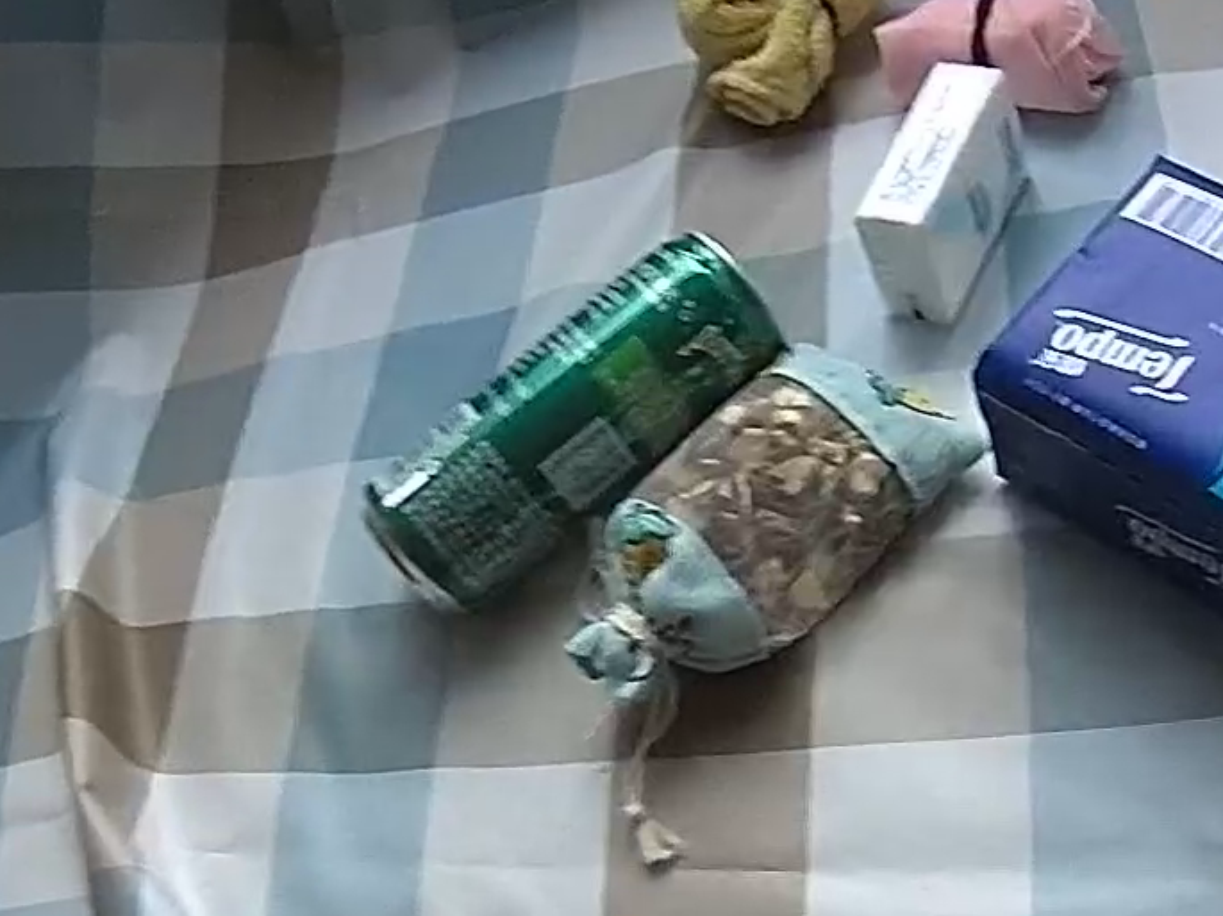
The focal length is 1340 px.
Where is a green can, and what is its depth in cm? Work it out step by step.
Position in the image: (579, 422)
Opposite edges: (416, 560), (745, 275)
Apparent size = √((745 - 416)² + (560 - 275)²) = 435 px
Real size ≈ 13.9 cm
Depth = focal length · real size / apparent size = 1340 · 13.9 / 435 = 42.8 cm
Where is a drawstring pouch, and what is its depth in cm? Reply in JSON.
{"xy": [770, 529], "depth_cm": 39.3}
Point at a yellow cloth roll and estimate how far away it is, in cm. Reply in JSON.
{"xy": [781, 9], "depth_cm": 48.3}
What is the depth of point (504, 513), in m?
0.421
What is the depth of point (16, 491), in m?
0.597
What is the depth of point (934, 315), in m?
0.437
